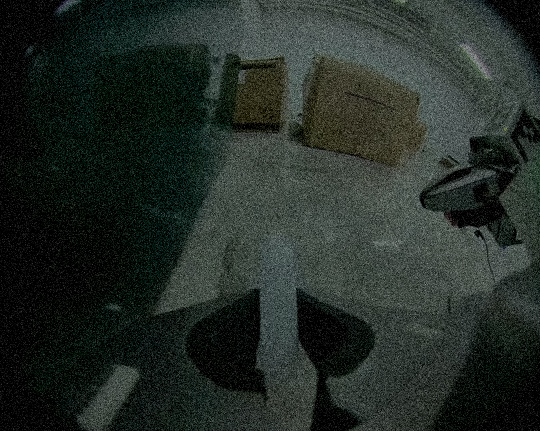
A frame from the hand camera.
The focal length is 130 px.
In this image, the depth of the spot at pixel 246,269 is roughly 19 centimeters.
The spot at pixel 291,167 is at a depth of 46 centimeters.
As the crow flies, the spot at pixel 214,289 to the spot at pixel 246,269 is 5 centimeters.
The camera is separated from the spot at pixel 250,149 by 60 centimeters.
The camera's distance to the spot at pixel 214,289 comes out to 17 centimeters.
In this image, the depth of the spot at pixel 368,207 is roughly 31 centimeters.
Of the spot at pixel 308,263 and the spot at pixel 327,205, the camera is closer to the spot at pixel 308,263.
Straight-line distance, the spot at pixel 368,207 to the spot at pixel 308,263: 25 centimeters.
